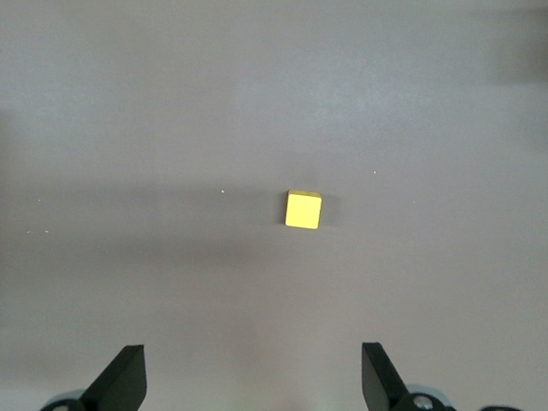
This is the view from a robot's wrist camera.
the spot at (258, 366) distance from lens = 660 millimeters
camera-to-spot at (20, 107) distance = 589 millimeters
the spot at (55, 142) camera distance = 597 millimeters
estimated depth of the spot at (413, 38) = 545 millimeters
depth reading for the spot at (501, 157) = 571 millimeters
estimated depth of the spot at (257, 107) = 573 millimeters
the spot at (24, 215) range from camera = 623 millimeters
